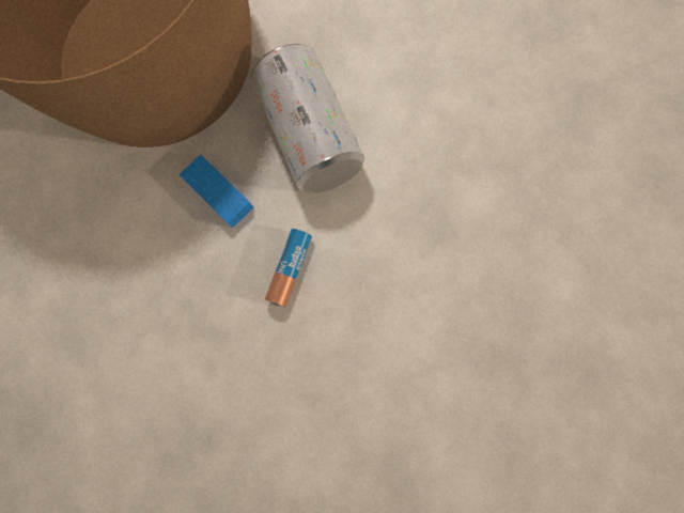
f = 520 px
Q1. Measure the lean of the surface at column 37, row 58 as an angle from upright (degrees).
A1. ~11°

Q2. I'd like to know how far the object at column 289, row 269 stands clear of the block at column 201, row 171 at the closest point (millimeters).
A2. ~46 mm

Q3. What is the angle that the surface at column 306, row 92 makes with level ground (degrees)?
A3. ~13°

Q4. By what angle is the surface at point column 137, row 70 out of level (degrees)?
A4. ~89°

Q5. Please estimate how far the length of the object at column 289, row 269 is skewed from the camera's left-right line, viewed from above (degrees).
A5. ~70°

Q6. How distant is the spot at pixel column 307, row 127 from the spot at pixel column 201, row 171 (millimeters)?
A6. ~120 mm

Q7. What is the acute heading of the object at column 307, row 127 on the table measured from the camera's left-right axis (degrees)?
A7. ~67°

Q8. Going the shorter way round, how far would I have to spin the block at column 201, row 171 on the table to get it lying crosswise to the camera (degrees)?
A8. ~45°

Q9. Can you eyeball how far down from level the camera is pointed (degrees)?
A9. ~78°

